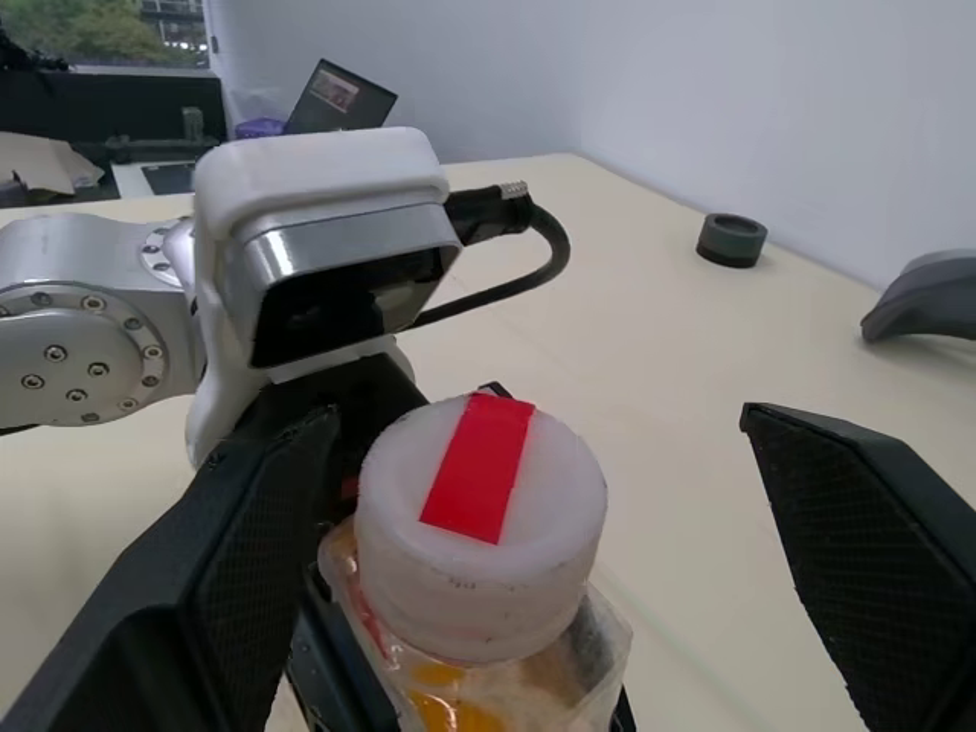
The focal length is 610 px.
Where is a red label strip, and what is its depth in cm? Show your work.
Position in the image: (473, 487)
Endpoints: (445, 454), (515, 475)
Size in pixels = sqrt((515 - 445)^2 + (475 - 454)^2) = 73 px
Physical size ≈ 1.1 cm
Depth = focal length * physical size / size in pixels = 610 * 1.1 / 73 = 9.2 cm
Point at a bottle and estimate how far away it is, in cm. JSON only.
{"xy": [459, 565], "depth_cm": 7.9}
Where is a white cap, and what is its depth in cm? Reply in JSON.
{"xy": [473, 601], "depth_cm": 8.0}
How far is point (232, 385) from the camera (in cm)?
14.4
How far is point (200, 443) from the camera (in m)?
0.156
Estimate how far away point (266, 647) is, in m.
0.071
